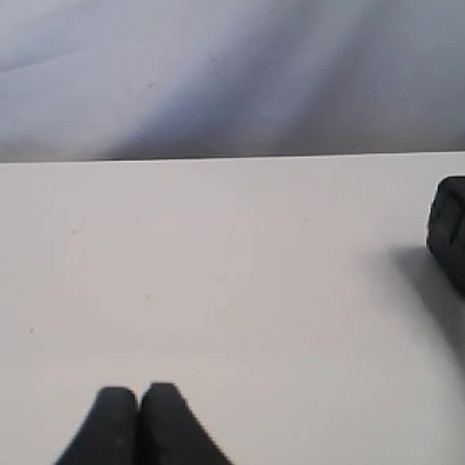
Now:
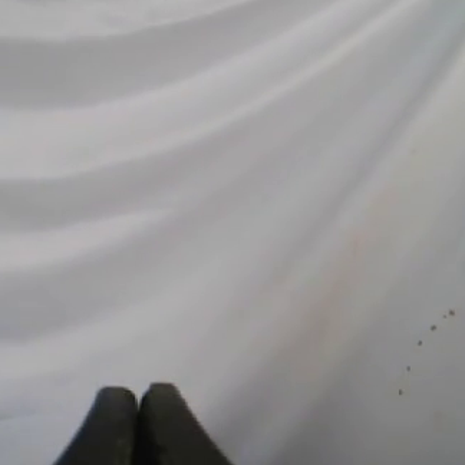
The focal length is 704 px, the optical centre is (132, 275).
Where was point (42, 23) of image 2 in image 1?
out of view
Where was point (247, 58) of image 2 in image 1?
out of view
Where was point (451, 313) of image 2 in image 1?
out of view
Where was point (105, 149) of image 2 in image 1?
out of view
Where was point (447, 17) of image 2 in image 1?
out of view
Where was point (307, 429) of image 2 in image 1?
[372, 25]
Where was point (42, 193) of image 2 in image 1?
out of view
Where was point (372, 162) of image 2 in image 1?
out of view
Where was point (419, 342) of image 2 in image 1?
out of view
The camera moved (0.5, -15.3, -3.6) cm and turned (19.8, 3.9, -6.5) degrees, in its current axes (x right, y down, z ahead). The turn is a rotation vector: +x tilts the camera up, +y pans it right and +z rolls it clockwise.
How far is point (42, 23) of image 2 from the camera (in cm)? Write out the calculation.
Same point in image 1: out of view, so can't triangulate
Depth: about 76.8 cm
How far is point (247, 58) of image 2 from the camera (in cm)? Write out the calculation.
Same point in image 1: out of view, so can't triangulate
Depth: about 77.8 cm
